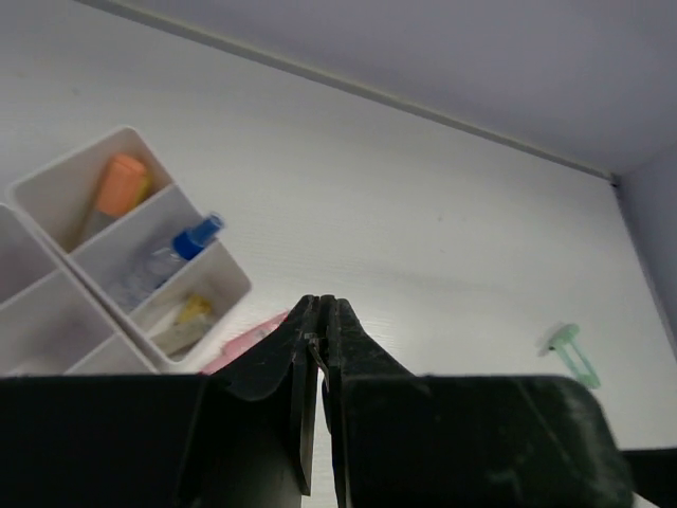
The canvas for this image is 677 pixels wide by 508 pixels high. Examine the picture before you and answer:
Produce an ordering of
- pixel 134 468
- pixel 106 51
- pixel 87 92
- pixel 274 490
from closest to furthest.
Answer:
1. pixel 134 468
2. pixel 274 490
3. pixel 87 92
4. pixel 106 51

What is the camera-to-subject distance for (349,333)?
10.5cm

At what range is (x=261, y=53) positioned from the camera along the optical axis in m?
0.580

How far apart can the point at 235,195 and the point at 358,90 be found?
0.949 feet

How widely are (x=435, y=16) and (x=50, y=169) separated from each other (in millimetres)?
507

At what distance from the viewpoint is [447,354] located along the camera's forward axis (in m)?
0.494

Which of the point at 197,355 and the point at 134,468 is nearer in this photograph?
the point at 134,468

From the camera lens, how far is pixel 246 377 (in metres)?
0.077

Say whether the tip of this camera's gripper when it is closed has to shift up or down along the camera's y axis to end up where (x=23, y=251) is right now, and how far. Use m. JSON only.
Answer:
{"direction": "up", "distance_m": 0.022}

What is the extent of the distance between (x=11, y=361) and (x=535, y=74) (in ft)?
2.433

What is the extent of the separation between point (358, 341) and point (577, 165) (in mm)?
871

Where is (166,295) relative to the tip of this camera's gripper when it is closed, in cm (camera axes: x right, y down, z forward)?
(-13.2, 1.2, 17.6)

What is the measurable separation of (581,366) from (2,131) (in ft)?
2.409

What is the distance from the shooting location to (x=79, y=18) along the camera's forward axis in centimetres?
47.9

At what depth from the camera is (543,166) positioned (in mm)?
747

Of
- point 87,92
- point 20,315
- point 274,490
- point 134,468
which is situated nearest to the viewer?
point 134,468

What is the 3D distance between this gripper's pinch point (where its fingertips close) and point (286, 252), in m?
0.318

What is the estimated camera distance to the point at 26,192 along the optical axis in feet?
0.847

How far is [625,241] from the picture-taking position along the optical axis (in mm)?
757

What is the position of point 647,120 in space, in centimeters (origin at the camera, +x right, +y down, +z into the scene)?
(55.0, -25.1, 73.4)

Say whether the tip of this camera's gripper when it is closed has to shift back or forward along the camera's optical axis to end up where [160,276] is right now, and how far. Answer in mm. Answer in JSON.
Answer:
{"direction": "forward", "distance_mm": 179}

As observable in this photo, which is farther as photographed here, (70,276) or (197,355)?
(197,355)

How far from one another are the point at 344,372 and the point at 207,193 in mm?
410

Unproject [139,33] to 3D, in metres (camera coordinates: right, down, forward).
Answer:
(-0.249, -0.279, 0.505)

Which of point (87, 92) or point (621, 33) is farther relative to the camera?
point (621, 33)

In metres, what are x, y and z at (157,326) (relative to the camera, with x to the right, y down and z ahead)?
(-0.165, 0.059, 0.369)

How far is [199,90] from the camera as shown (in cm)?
50.4
